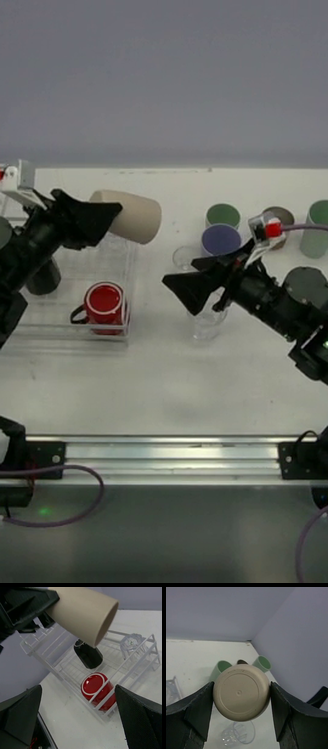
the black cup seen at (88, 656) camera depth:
48.2 centimetres.
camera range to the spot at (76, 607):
18.2 centimetres.
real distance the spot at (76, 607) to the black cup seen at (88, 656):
30.5 centimetres.
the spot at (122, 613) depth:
73.1 centimetres.
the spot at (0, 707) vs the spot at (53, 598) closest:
The spot at (0, 707).
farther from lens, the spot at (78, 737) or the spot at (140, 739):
The spot at (78, 737).
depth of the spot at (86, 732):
42.9 centimetres.
